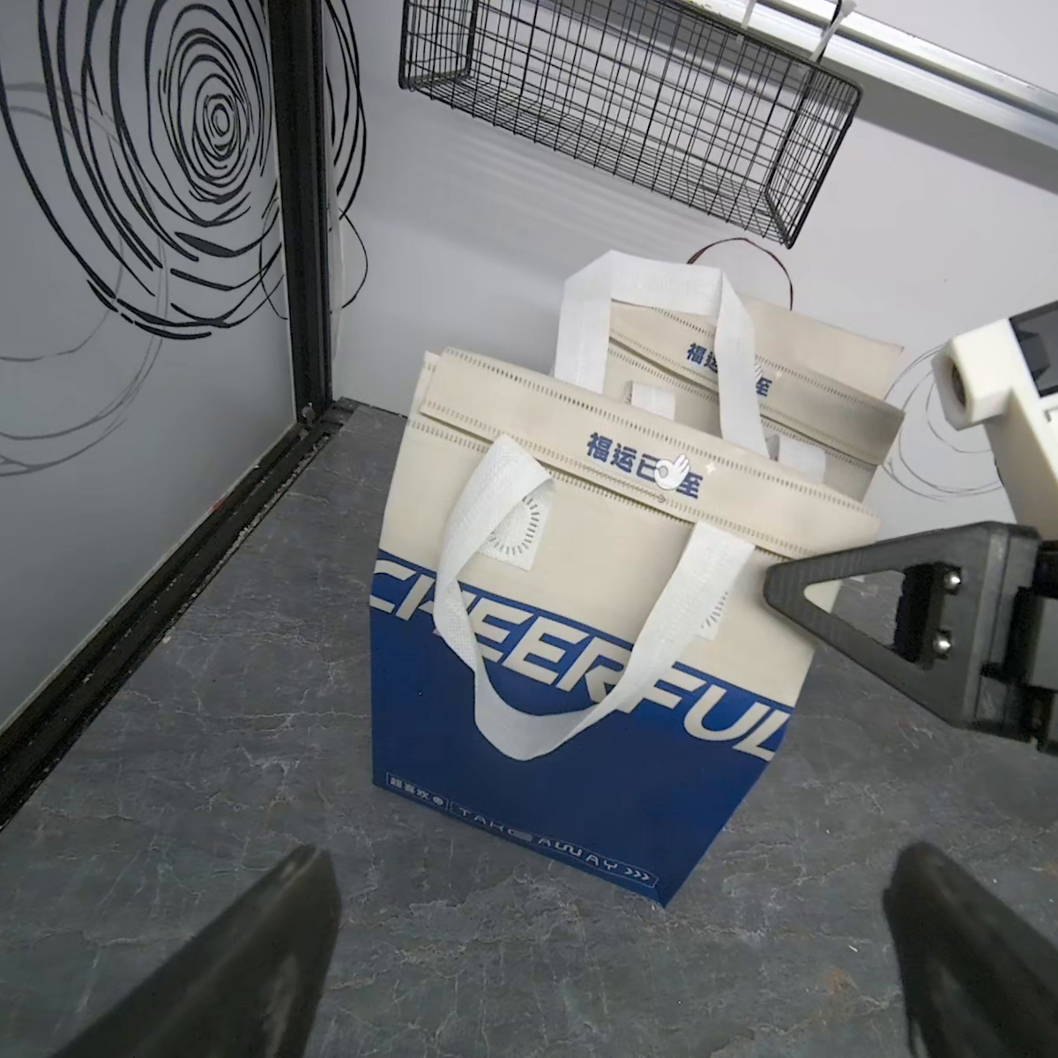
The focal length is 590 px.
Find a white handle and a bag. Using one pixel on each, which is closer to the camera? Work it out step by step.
White handle: at (510, 475), depth ≈ 23.9 cm
Bag: at (587, 689), depth ≈ 26.6 cm
Compare the depths: 23.9 < 26.6
Closer to the camera: white handle
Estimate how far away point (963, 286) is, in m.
0.578
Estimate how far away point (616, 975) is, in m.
0.333
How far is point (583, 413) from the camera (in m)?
0.245
